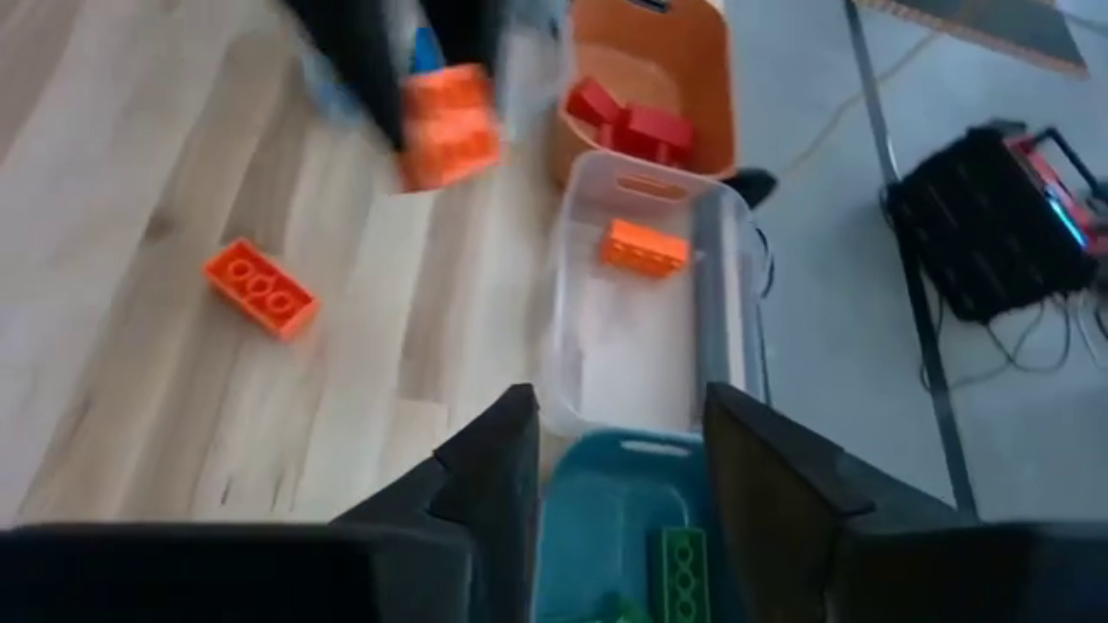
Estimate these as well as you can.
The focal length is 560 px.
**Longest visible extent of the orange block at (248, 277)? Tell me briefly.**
Around 0.071 m long.

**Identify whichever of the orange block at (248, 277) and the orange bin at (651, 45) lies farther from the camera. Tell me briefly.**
The orange bin, by depth.

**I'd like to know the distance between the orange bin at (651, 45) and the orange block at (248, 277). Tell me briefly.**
It's about 0.421 m.

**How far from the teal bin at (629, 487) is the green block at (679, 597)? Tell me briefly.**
roughly 0.076 m

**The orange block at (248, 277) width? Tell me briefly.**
About 0.036 m, judging by the image.

